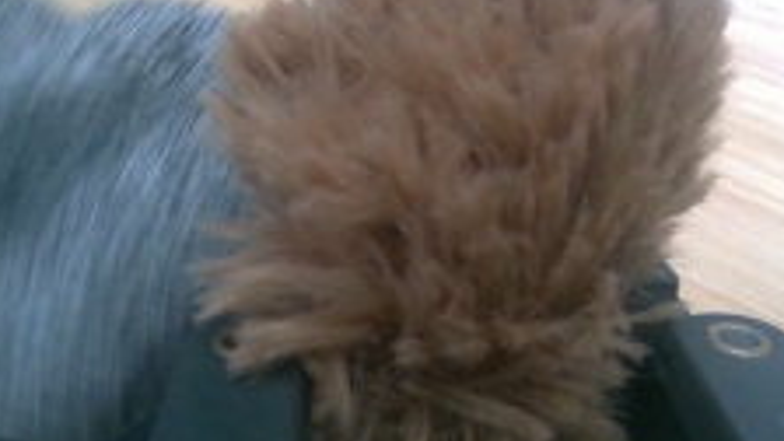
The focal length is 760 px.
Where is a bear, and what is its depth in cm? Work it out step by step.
Location: (481, 141)
Edges: (233, 235), (667, 242)
Apparent span = √((667 − 233)² + (242 − 235)²) = 434 px
True span ≈ 4.4 cm
Depth = focal length × true span / apparent span = 760 × 4.4 / 434 = 7.7 cm
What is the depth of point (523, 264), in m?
0.073
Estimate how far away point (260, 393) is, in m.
0.067
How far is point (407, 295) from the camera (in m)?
0.072
